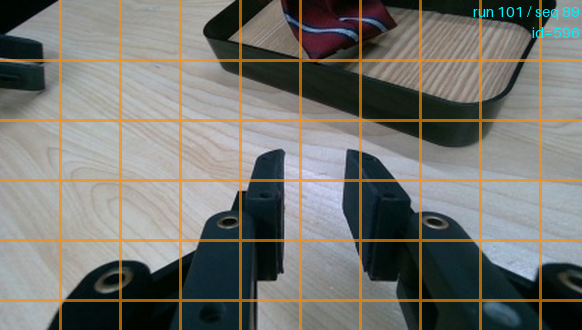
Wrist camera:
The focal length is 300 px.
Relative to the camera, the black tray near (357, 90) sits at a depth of 16 centimeters.
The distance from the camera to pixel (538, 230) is 12 centimeters.
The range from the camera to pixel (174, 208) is 17 centimeters.
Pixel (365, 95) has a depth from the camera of 16 centimeters.
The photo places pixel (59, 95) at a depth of 28 centimeters.
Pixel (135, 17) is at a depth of 34 centimeters.
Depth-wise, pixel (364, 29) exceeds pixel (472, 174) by 3 centimeters.
